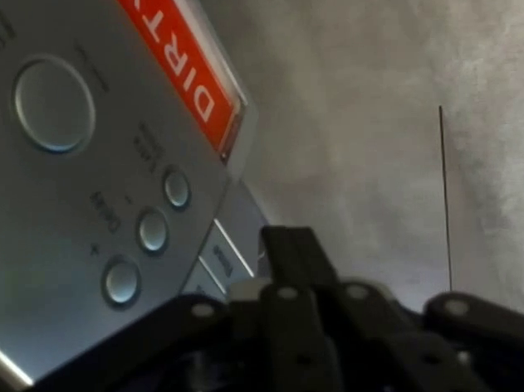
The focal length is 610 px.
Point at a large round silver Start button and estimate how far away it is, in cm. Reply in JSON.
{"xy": [54, 105], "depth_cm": 13.5}
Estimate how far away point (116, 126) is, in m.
0.15
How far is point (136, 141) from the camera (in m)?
0.15
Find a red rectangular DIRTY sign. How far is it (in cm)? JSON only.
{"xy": [168, 39], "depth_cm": 19.2}
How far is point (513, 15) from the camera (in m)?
0.77
